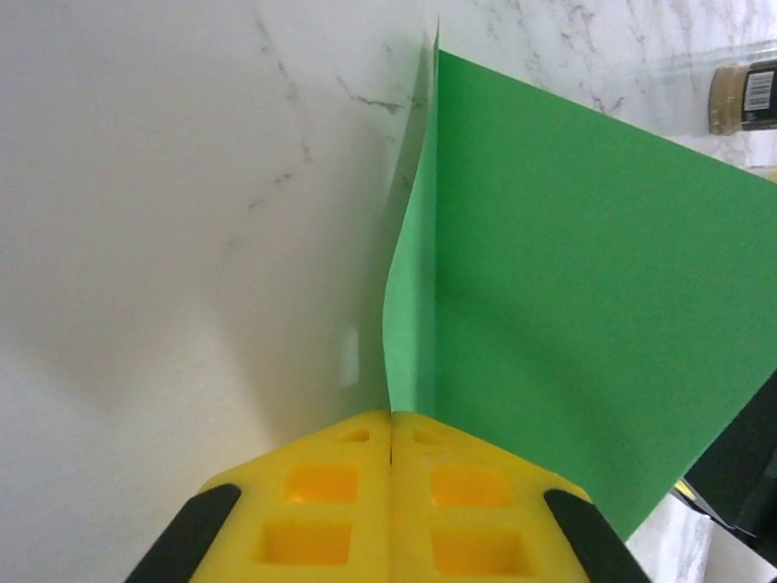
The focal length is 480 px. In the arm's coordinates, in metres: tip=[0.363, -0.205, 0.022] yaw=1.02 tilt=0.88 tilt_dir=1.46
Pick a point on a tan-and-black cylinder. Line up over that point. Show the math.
Tan-and-black cylinder: at (731, 102)
Where the gripper would land: (355, 420)
Gap right in the image ~ 0.259 m
Gap up in the image ~ 0.102 m
Image right, in the arm's axes = (cos(yaw), sin(yaw)) = (cos(1.02), sin(1.02)) = (0.523, 0.852)
Image up, in the arm's axes = (-sin(yaw), cos(yaw)) = (-0.852, 0.523)
Move = gap right * image right + gap up * image up = 0.259 * (0.523, 0.852) + 0.102 * (-0.852, 0.523) = (0.049, 0.274) m
New position = tip + move = (0.363, -0.205) + (0.049, 0.274) = (0.412, 0.069) m
Length of the move = sqrt(0.049**2 + 0.274**2) = 0.278 m
Lined up before the move (within 0.02 m)? 0.278 >= 0.02, so no
